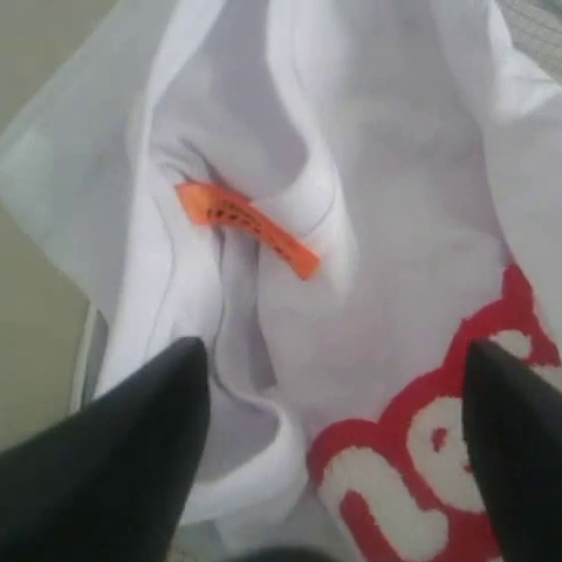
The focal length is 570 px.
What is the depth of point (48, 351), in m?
0.231
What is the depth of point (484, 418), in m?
0.108
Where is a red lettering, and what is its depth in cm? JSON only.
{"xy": [447, 434], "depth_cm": 21.3}
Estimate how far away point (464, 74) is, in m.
0.232
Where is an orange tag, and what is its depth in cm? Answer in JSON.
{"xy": [246, 228], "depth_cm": 19.8}
